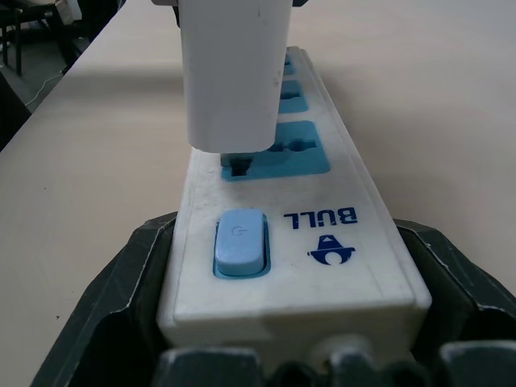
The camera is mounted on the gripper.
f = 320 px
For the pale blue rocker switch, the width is 11 mm.
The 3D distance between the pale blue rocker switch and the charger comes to 37 mm.
